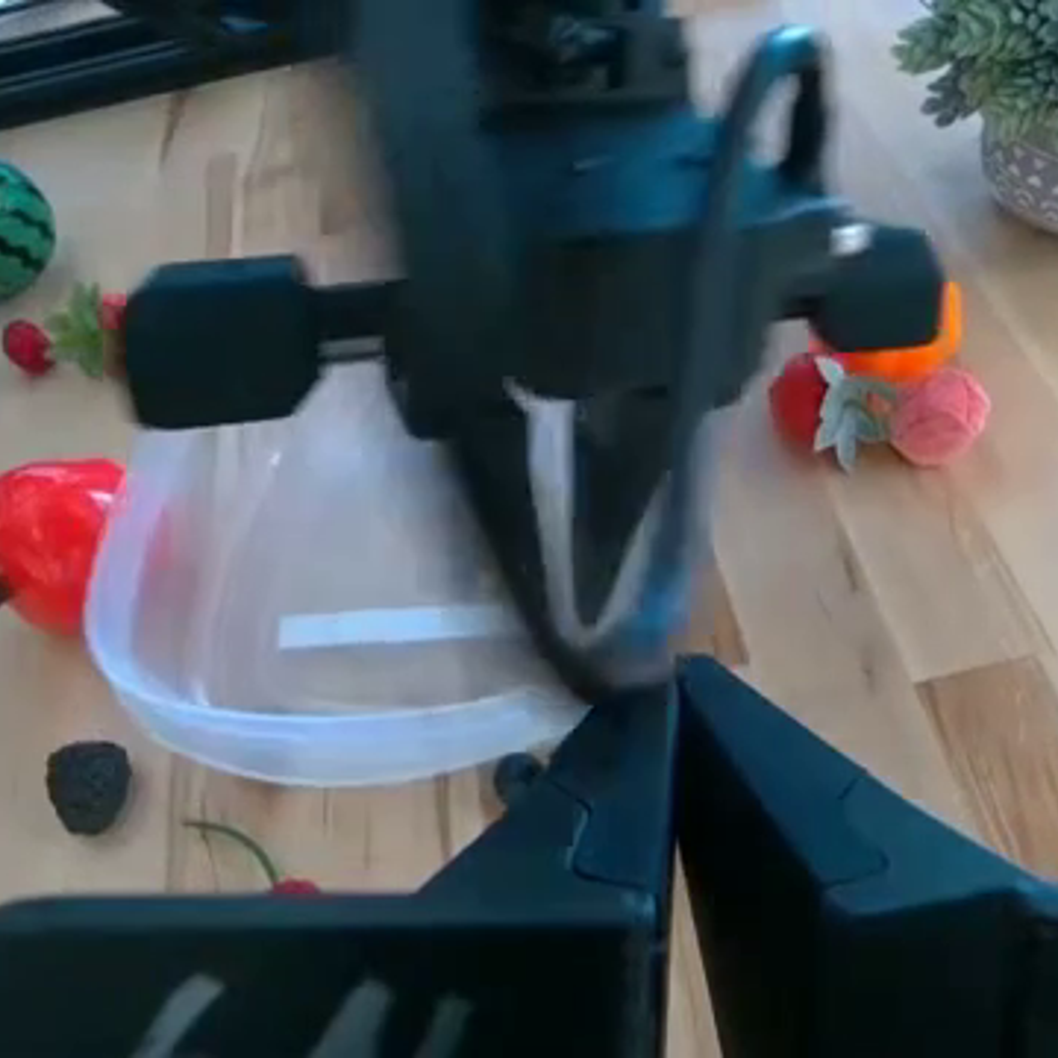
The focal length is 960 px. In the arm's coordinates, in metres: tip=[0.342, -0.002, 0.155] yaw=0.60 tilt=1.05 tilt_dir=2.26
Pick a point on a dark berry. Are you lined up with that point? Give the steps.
Dark berry: pixel (86, 768)
Going straight down, the gripper lands at: (728, 1022)
Error right in the picture ~ -0.184 m
Error up in the picture ~ 0.068 m
Picture right, in the arm's axes = (cos(yaw), sin(yaw)) = (cos(0.60), sin(0.60)) = (0.825, 0.565)
Picture up, in the arm's axes = (-sin(yaw), cos(yaw)) = (-0.565, 0.825)
Move = error right * picture right + error up * picture up = -0.184 * (0.825, 0.565) + 0.068 * (-0.565, 0.825) = (-0.190, -0.048) m
Target = tip + move = (0.342, -0.002) + (-0.190, -0.048) = (0.152, -0.050) m
Distance to move = sqrt((-0.190)**2 + (-0.048)**2) = 0.196 m
Lined up (within 0.02 m)? 0.196 >= 0.02, so no
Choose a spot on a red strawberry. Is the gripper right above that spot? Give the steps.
Red strawberry: pixel (27, 342)
Going straight down, the gripper lands at: (728, 1022)
Error right in the picture ~ -0.286 m
Error up in the picture ~ 0.274 m
Picture right, in the arm's axes = (cos(yaw), sin(yaw)) = (cos(0.60), sin(0.60)) = (0.825, 0.565)
Picture up, in the arm's axes = (-sin(yaw), cos(yaw)) = (-0.565, 0.825)
Move = error right * picture right + error up * picture up = -0.286 * (0.825, 0.565) + 0.274 * (-0.565, 0.825) = (-0.391, 0.064) m
Target = tip + move = (0.342, -0.002) + (-0.391, 0.064) = (-0.049, 0.062) m
Distance to move = sqrt((-0.391)**2 + 0.064**2) = 0.396 m
Lined up (within 0.02 m)? 0.396 >= 0.02, so no
